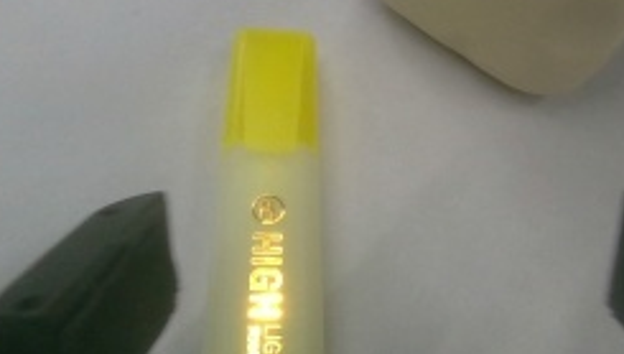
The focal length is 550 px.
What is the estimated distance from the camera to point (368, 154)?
15.3 cm

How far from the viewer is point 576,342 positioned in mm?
132

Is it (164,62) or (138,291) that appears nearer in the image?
(138,291)

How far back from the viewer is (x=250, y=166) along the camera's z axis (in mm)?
133

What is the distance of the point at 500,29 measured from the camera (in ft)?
0.49

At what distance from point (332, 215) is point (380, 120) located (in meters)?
0.03

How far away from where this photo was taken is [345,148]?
15.3 cm

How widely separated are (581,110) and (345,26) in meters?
0.08

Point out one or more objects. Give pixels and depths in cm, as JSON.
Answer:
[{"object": "yellow highlighter", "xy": [268, 263], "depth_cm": 12.1}]

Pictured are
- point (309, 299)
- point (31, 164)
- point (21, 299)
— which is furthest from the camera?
point (31, 164)

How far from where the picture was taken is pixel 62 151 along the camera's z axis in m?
0.14

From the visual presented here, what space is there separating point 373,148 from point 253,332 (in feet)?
0.21

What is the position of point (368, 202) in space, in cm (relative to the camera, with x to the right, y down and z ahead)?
(1.5, 0.7, 14.6)

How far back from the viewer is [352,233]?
5.55 inches

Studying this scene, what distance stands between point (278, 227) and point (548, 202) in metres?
0.08

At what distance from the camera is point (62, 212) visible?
5.39 inches

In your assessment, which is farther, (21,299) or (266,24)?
(266,24)

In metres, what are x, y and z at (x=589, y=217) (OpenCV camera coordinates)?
(0.077, 0.011, 0.149)
